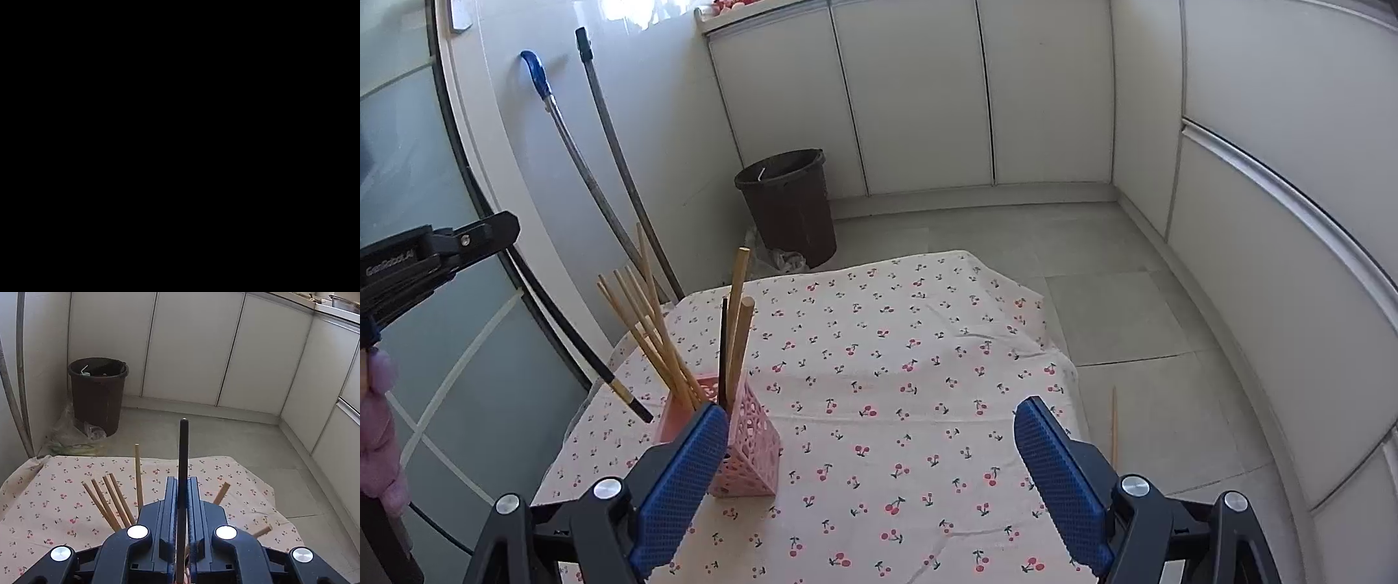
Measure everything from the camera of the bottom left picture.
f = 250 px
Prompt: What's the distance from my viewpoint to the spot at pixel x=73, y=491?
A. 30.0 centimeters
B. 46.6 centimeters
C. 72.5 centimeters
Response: B

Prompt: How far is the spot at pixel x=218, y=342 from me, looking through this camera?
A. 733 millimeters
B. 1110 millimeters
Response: B

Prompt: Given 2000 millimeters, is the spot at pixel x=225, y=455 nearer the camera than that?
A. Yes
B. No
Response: A

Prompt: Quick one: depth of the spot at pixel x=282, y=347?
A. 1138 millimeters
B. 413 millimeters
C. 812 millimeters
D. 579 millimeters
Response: A

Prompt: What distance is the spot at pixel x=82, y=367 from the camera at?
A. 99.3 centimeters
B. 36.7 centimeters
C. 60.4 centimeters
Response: A

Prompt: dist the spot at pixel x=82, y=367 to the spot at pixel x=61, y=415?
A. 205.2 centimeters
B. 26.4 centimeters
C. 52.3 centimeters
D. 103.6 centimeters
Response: B

